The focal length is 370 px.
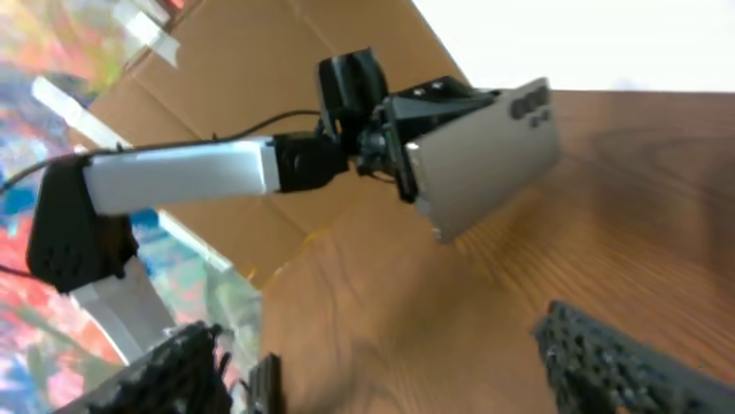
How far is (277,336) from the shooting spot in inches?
31.06

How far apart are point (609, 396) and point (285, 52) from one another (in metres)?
0.930

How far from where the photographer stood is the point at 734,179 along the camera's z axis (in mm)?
364

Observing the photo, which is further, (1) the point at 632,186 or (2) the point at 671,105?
(2) the point at 671,105

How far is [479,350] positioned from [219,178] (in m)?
0.340

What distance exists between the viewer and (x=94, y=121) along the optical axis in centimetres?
85.2

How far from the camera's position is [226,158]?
0.360 m

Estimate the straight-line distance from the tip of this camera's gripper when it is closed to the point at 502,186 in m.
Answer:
0.228

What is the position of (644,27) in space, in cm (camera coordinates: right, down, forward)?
(35.0, -22.2, 46.0)

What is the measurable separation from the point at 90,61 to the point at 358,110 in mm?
794

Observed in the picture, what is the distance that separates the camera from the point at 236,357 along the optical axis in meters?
1.127

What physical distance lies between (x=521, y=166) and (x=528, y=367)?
211 millimetres

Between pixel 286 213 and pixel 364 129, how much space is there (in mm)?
684

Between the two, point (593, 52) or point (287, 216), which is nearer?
point (593, 52)

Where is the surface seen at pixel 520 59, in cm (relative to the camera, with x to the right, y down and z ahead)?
(30.6, -28.5, 72.4)

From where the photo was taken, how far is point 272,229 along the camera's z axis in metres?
1.039

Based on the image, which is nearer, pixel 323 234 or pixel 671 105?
pixel 671 105

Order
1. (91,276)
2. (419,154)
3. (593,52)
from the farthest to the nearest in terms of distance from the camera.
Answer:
(593,52) > (91,276) > (419,154)

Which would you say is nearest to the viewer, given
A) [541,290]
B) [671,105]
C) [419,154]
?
[419,154]

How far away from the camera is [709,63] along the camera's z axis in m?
0.431

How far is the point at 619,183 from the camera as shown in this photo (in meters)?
0.454

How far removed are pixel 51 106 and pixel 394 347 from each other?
0.917 m

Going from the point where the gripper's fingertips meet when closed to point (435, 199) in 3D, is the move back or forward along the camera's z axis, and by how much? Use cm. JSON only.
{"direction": "forward", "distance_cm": 16.0}

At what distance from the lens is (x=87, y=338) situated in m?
1.014

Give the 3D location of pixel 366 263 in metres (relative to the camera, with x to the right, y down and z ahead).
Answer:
(0.006, 0.116, 0.743)

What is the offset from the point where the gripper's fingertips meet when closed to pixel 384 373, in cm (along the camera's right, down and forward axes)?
(2.7, 19.1, 40.7)

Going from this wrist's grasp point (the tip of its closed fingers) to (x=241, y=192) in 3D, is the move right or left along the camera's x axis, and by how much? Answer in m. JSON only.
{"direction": "left", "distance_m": 0.122}
